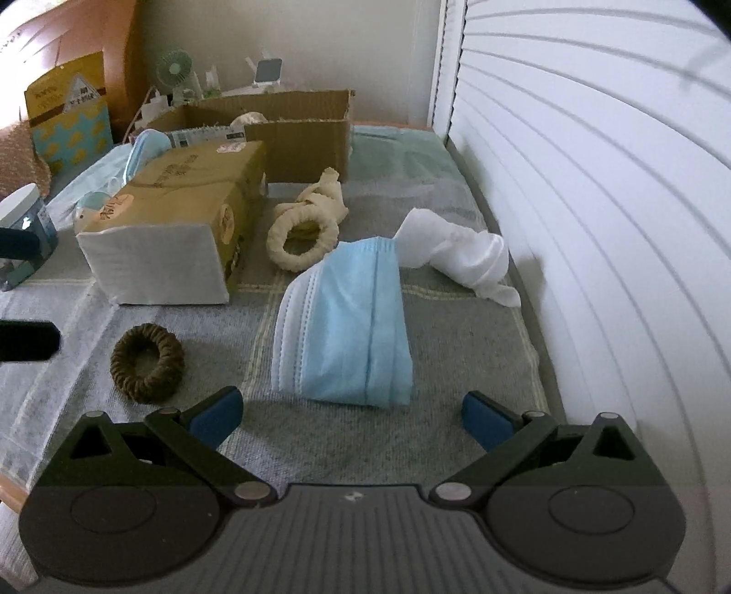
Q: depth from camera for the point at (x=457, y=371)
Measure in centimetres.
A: 17 centimetres
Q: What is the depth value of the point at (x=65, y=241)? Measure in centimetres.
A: 25 centimetres
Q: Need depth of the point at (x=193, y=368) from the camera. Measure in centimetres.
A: 16 centimetres
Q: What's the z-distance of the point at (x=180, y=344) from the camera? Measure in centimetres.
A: 16 centimetres
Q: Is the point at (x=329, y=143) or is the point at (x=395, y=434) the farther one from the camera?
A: the point at (x=329, y=143)
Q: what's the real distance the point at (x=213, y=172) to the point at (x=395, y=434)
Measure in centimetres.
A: 19 centimetres
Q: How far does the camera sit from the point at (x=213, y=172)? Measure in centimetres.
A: 19 centimetres
